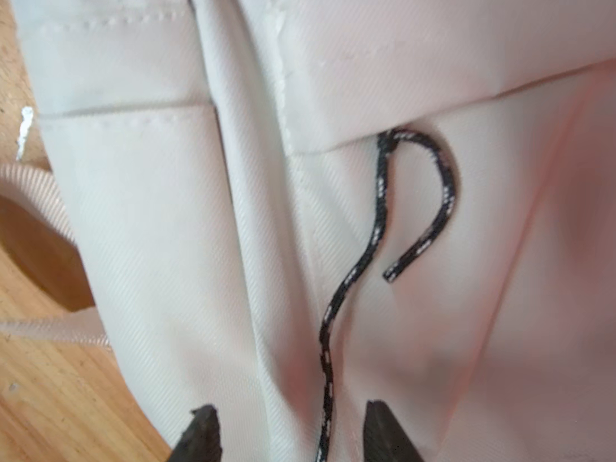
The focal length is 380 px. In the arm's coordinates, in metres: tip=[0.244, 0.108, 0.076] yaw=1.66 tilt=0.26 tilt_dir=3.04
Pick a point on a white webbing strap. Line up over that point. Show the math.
White webbing strap: pixel (21, 183)
Spot straight below the gripper: (284, 354)
Error right in the picture ≈ -0.096 m
Error up in the picture ≈ 0.048 m
Picture right, in the arm's axes = (cos(yaw), sin(yaw)) = (cos(1.66), sin(1.66)) = (-0.089, 0.996)
Picture up, in the arm's axes = (-sin(yaw), cos(yaw)) = (-0.996, -0.089)
Move = error right × picture right + error up × picture up = -0.096 × (-0.089, 0.996) + 0.048 × (-0.996, -0.089) = (-0.039, -0.100) m
Goal = tip + move = (0.244, 0.108) + (-0.039, -0.100) = (0.205, 0.008) m
Length of the move = √((-0.039)² + (-0.100)²) = 0.107 m
Lined up before moving (within 0.02 m)? 0.107 ≥ 0.02, so no
